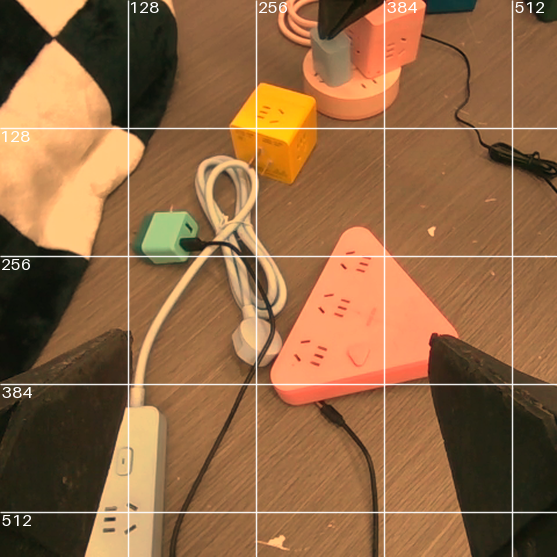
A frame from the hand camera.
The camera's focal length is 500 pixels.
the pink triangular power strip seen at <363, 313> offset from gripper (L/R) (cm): 6 right
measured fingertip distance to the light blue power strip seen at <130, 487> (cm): 24
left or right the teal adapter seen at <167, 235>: left
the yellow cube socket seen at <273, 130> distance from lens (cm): 43
